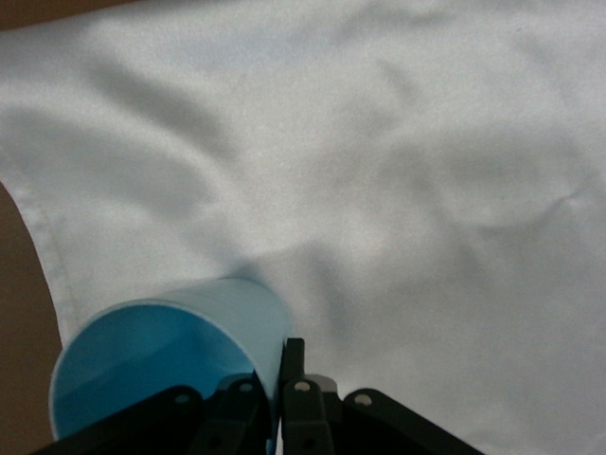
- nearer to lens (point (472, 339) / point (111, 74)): point (111, 74)
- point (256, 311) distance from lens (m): 0.15
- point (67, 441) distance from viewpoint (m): 0.09
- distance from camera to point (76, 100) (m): 0.17
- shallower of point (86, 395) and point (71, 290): point (86, 395)
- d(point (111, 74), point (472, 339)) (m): 0.23
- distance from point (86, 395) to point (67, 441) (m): 0.05
